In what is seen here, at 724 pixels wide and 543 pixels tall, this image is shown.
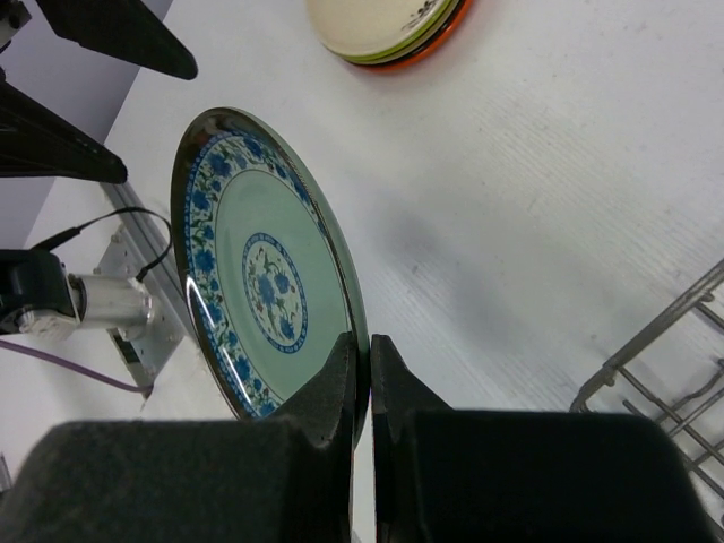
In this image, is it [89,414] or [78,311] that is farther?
[89,414]

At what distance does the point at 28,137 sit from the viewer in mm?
167

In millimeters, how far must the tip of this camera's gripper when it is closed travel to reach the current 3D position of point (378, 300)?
241

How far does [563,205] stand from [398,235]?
13.2 centimetres

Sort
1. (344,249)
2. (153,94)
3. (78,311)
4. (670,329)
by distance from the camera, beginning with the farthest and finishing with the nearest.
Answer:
1. (153,94)
2. (78,311)
3. (670,329)
4. (344,249)

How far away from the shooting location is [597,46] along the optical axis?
0.306 m

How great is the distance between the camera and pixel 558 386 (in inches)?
12.20

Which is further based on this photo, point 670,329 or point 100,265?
point 100,265

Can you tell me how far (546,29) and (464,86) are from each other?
6.9 centimetres

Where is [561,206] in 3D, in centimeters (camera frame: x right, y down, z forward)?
(13.8, -4.8, 31.4)

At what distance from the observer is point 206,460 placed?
1.28 inches

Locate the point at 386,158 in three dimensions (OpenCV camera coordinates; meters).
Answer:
(0.016, -0.101, 0.391)

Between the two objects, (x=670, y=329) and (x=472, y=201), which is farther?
(x=472, y=201)

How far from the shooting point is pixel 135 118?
60.5 cm

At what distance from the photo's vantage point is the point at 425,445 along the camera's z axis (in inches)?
1.36

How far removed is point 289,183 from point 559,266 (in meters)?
0.224

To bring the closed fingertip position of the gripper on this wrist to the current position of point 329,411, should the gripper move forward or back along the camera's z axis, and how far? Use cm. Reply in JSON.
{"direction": "back", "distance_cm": 6.7}

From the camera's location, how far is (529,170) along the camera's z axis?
1.072 ft

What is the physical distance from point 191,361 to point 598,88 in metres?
0.474

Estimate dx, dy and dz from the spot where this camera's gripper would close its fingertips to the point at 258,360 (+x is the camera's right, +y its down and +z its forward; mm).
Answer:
(-52, 19, 70)

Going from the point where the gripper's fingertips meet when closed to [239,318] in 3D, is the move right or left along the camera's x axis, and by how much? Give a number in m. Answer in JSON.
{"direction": "left", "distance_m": 0.063}

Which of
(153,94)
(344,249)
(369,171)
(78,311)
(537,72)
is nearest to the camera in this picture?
(344,249)

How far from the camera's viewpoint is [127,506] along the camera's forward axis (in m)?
0.031

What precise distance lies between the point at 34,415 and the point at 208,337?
67.6 cm

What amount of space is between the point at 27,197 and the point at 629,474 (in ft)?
2.881

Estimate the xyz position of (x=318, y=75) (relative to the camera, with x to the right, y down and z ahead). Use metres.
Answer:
(-0.048, -0.196, 0.435)

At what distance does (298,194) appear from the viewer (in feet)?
0.528
